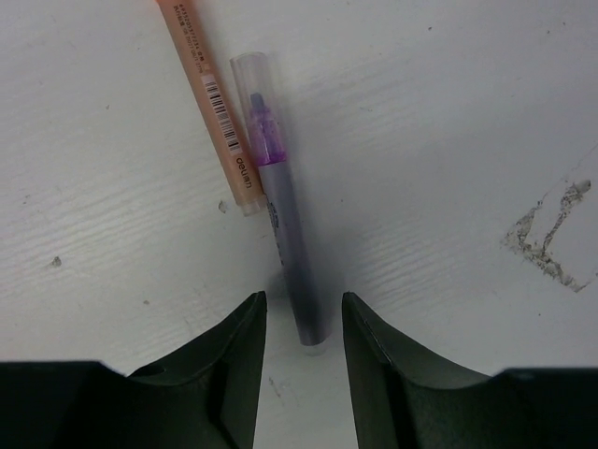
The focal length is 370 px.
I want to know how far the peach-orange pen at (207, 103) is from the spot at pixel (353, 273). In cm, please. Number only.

8.8

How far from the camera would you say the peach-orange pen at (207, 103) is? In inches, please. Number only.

5.2

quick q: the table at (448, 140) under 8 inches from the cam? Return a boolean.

true

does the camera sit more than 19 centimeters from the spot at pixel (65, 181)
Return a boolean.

false

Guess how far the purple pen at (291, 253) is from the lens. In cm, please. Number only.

14.6

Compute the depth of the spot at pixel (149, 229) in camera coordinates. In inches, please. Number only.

5.9

